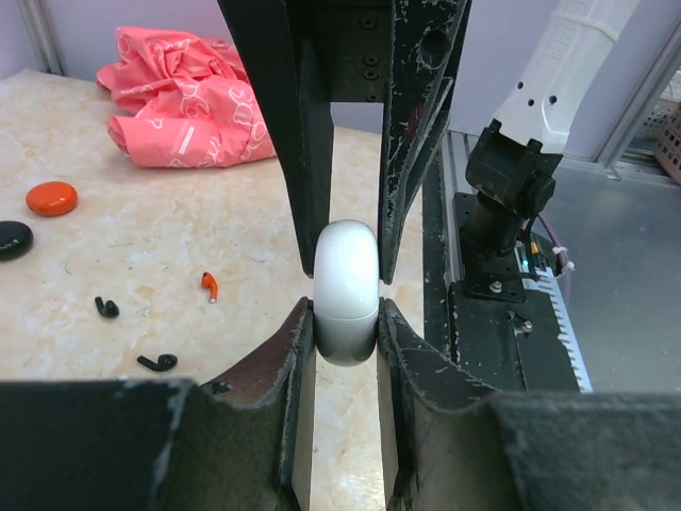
Would you say the red earbud seen at (210, 285) is behind pixel (331, 145), depth-wise, from the camera's view?
a: No
b: Yes

b

How far apart, point to point, are the white charging case seen at (348, 267) and the red earbud seen at (210, 285)?
a: 48 inches
b: 24 inches
c: 13 inches

c

between the white charging case seen at (348, 267) and pixel (182, 83) which is further from camera
a: pixel (182, 83)
b: the white charging case seen at (348, 267)

a

ok so pixel (282, 375) and pixel (0, 133), which one is further away from the camera in this shot
a: pixel (0, 133)
b: pixel (282, 375)

a

